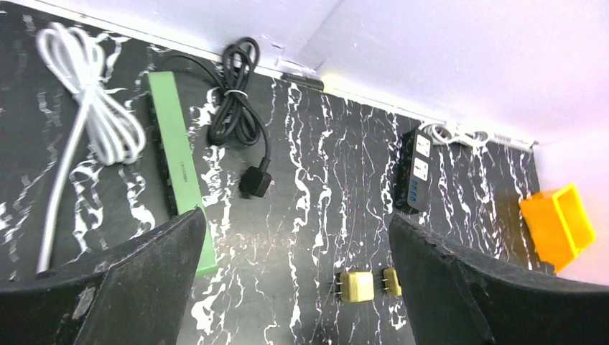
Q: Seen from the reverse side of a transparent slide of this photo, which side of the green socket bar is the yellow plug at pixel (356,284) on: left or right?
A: left
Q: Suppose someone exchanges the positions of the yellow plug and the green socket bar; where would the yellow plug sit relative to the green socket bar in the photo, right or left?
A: left
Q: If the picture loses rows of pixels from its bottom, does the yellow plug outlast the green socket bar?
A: no
